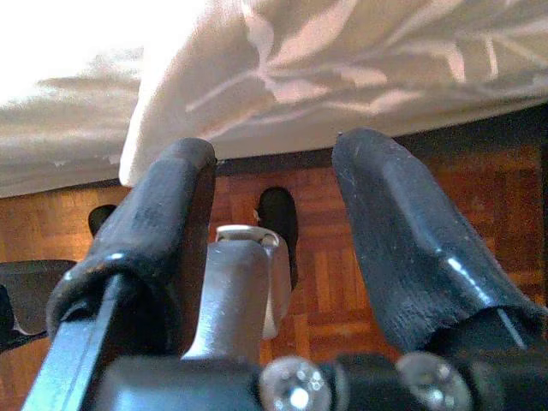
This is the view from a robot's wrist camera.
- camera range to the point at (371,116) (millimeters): 240
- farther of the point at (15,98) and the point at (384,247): point at (15,98)
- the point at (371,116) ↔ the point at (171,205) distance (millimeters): 207
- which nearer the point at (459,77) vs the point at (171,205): point at (171,205)
